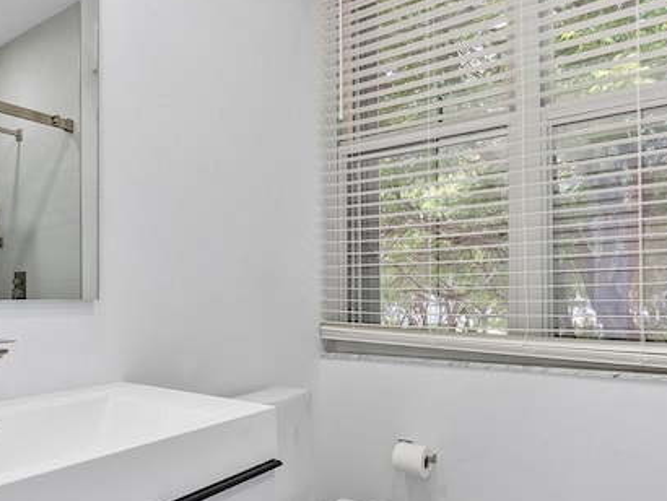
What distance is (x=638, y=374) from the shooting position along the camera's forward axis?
4.86ft

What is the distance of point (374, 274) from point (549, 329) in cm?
59

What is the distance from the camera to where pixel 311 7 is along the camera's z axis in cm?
205

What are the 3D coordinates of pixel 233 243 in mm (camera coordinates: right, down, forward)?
(-297, -20, 1594)

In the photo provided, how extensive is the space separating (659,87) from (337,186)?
0.96 meters

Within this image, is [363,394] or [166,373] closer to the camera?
[166,373]

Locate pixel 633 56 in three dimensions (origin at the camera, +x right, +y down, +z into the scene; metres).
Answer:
(0.76, -0.49, 1.55)

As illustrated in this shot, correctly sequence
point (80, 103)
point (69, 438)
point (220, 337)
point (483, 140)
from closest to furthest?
point (69, 438) < point (80, 103) < point (220, 337) < point (483, 140)

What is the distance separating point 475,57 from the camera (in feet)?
5.78

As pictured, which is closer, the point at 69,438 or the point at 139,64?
the point at 69,438

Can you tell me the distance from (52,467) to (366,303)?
55.8 inches

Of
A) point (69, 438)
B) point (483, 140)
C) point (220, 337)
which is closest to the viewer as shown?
point (69, 438)

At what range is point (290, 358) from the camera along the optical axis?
1.81m

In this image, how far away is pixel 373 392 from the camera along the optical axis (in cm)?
184

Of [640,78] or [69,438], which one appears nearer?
[69,438]

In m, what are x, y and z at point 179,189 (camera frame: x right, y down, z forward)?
(-0.41, -0.16, 1.42)

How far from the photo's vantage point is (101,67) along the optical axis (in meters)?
1.24

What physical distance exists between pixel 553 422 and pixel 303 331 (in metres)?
0.81

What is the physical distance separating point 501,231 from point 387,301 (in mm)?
434

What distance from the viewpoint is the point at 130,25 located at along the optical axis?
4.35 ft

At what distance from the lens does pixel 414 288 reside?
6.05 ft

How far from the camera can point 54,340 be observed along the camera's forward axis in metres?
1.09

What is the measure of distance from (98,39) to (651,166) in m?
1.42
